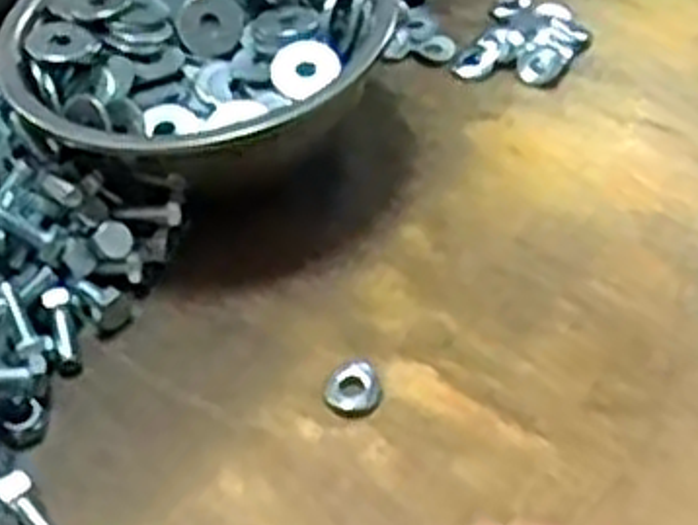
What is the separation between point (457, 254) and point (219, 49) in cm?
14.4

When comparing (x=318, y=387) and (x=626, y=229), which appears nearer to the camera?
(x=318, y=387)

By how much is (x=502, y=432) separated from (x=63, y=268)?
0.18 meters

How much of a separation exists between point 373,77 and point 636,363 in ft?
0.66

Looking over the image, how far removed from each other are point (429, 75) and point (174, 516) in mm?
271

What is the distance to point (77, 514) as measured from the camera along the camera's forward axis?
1.410 feet

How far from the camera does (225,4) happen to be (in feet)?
1.83

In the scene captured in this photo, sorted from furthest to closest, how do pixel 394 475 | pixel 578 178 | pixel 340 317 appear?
pixel 578 178 → pixel 340 317 → pixel 394 475

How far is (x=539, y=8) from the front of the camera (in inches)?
24.87

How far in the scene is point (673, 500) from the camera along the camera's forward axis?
0.43 meters

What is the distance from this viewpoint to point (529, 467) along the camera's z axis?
442 millimetres

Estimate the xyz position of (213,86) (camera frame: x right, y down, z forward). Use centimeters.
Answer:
(-6.0, -7.7, 53.6)

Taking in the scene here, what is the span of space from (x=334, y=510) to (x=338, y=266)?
0.12m

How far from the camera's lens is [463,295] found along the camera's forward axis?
0.50m

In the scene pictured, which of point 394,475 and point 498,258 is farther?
point 498,258

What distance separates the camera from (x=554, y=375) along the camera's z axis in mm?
473

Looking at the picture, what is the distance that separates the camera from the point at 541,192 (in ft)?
1.79

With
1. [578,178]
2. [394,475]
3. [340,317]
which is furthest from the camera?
[578,178]

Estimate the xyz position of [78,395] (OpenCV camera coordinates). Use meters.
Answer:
(-0.103, 0.051, 0.469)

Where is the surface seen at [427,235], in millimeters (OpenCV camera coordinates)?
(33, -12, 527)

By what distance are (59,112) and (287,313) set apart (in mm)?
127

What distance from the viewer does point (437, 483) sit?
0.44m

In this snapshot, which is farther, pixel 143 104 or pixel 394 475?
pixel 143 104
